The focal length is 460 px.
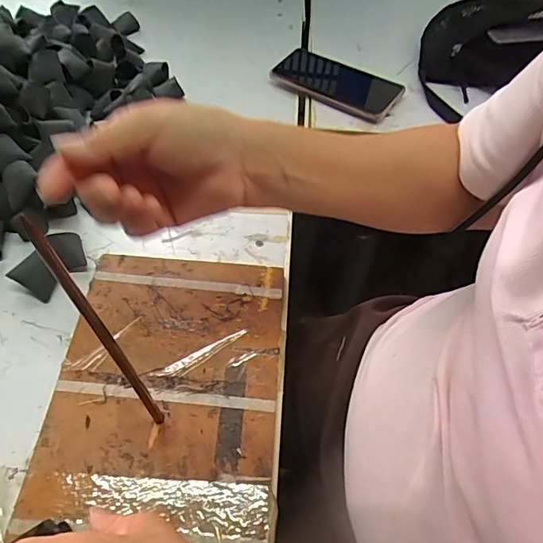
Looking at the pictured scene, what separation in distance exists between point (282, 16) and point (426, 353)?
601mm

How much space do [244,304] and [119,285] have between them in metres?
0.118

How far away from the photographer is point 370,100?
1011 mm

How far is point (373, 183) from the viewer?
12.68 inches

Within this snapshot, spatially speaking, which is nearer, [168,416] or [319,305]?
[168,416]

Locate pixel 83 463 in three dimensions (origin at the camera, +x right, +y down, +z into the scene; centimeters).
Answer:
(-13.9, 14.2, 32.6)

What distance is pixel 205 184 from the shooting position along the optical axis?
0.269 metres

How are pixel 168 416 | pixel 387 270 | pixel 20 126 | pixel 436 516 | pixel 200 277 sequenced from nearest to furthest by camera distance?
pixel 436 516 → pixel 168 416 → pixel 200 277 → pixel 20 126 → pixel 387 270

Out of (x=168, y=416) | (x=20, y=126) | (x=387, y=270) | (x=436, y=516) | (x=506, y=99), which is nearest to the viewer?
(x=436, y=516)

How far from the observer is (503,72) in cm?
60.5

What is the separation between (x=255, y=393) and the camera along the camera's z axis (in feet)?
1.195

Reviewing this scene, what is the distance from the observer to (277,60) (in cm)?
63.2

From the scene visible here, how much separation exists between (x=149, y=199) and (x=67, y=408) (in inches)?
7.64

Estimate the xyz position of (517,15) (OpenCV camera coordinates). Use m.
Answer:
(0.312, -0.326, 0.617)

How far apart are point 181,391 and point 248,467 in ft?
0.257

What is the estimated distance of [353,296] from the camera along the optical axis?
106.4 centimetres

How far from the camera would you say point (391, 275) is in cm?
105.6

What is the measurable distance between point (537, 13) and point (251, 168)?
0.544 m

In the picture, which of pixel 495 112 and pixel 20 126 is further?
pixel 20 126

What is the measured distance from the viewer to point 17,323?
0.402 m

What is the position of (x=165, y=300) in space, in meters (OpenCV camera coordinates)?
(-0.097, 0.027, 0.410)

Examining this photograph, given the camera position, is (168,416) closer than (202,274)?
Yes

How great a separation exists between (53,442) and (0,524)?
0.062 m
